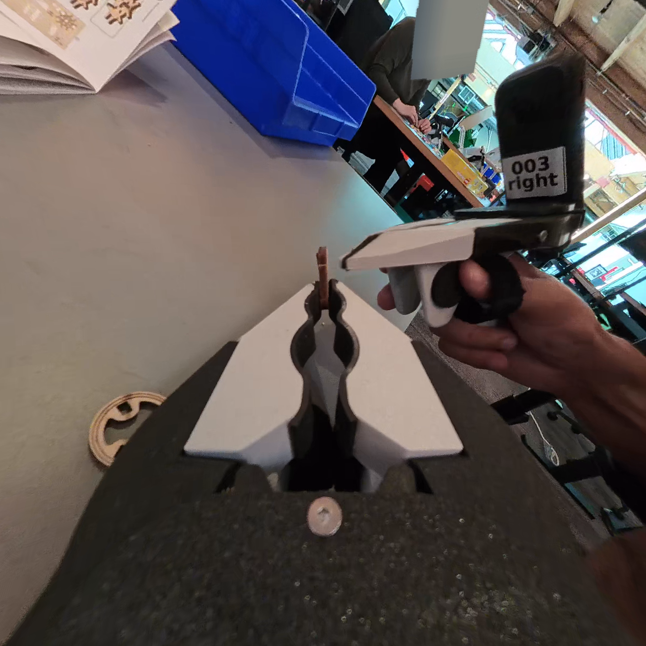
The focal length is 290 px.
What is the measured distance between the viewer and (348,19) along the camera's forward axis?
1749mm

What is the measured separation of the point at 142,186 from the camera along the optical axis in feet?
0.544

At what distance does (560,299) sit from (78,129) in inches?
11.76

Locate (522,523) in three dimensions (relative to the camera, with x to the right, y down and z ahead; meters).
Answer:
(0.037, 0.037, 0.053)

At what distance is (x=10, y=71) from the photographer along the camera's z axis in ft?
0.469

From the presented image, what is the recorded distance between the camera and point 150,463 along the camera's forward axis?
63 millimetres

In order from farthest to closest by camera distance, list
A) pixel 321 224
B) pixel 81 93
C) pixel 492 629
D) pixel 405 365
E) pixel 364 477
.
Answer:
1. pixel 321 224
2. pixel 81 93
3. pixel 364 477
4. pixel 405 365
5. pixel 492 629

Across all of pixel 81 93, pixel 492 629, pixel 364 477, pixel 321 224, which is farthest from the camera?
pixel 321 224

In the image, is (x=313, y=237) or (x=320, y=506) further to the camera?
(x=313, y=237)

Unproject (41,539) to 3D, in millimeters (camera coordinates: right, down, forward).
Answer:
(-70, 54, 74)

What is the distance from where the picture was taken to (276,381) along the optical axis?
0.082 metres

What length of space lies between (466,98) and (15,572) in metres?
6.636

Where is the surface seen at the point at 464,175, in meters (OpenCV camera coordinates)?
(0.659, -0.683, 1.295)

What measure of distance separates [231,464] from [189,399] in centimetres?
2.4

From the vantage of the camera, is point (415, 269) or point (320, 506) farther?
point (415, 269)

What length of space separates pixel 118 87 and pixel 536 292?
32.0cm

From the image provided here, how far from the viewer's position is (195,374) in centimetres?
8.4

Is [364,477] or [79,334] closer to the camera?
[79,334]

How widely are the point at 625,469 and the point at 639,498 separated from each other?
27 mm

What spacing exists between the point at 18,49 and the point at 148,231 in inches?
4.38

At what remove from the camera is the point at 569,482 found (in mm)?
1708

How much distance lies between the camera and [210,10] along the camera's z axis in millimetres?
278

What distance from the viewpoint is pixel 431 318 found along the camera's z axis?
16.6 cm
